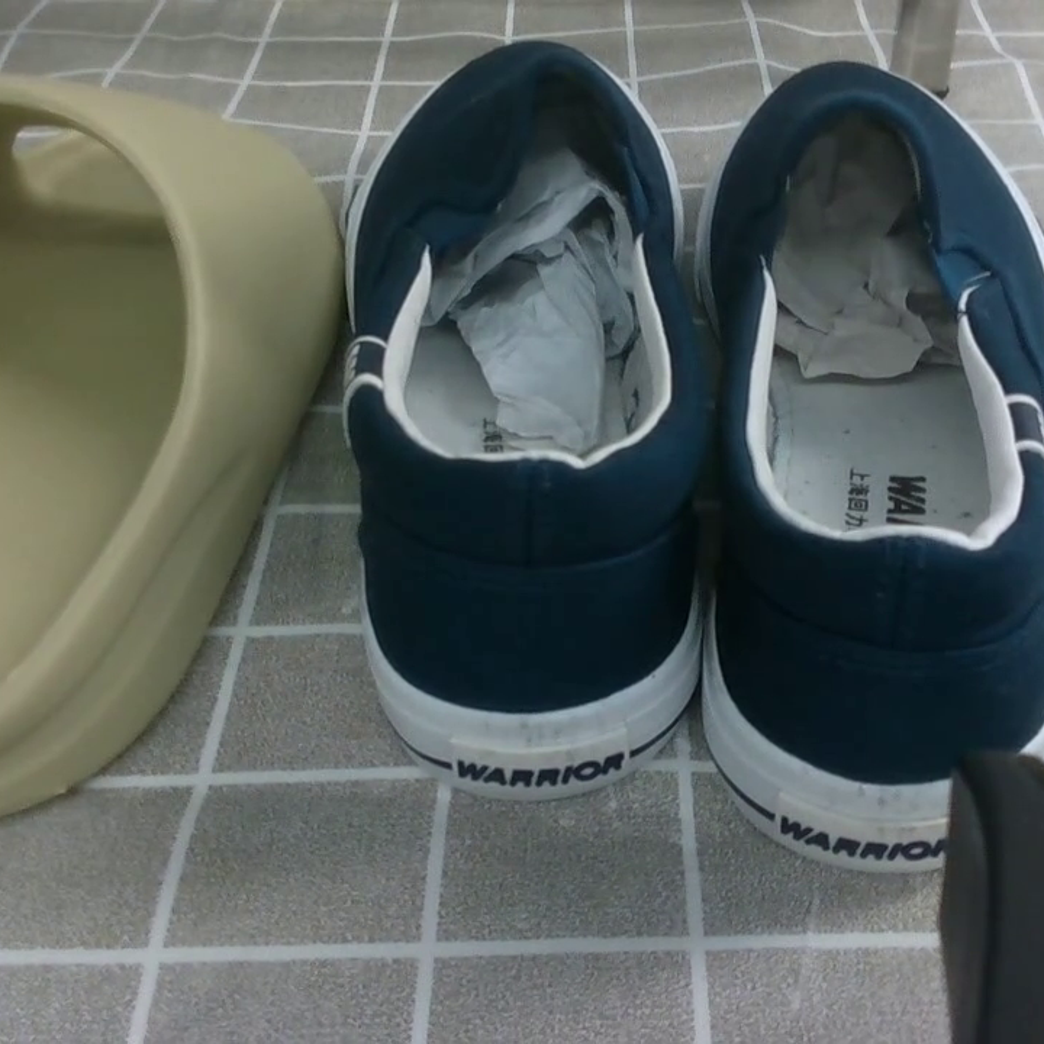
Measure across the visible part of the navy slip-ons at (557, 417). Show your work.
Real size ~ 6.9 cm
Edge pixels: (348, 439), (708, 402)
Apparent size = sqrt((708 - 348)**2 + (439 - 402)**2) = 362 px
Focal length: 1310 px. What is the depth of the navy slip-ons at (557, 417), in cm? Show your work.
Depth = focal length * real size / apparent size = 1310 * 6.9 / 362 = 25.0 cm
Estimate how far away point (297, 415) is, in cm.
33.8
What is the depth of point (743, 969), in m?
0.250
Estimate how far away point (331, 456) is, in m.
0.372
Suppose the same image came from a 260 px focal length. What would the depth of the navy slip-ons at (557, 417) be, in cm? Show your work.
Depth = focal length * real size / apparent size = 260 * 6.9 / 362 = 5.0 cm
